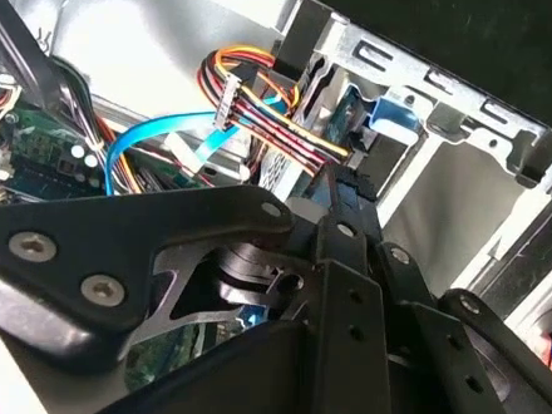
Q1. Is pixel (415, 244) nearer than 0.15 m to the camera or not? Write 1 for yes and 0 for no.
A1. 0

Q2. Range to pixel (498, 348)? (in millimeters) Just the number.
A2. 104

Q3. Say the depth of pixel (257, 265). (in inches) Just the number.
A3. 4.2

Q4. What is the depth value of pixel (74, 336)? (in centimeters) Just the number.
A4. 6.7

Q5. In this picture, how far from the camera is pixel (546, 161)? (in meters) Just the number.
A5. 0.165

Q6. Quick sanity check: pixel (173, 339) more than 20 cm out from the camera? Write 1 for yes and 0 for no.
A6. 1

